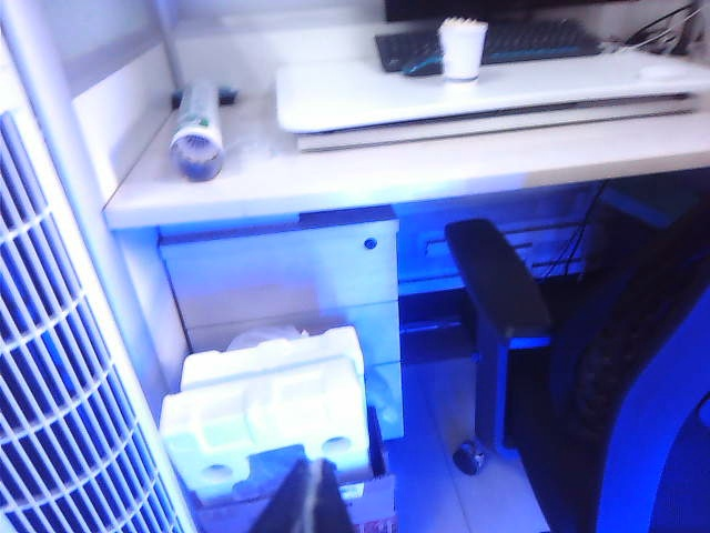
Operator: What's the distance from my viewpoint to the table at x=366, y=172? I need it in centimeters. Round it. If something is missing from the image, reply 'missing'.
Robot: Seen from the camera, the table at x=366, y=172 lies at a depth of 71cm.
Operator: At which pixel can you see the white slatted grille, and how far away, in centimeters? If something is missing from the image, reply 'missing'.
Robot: x=56, y=366, 35cm
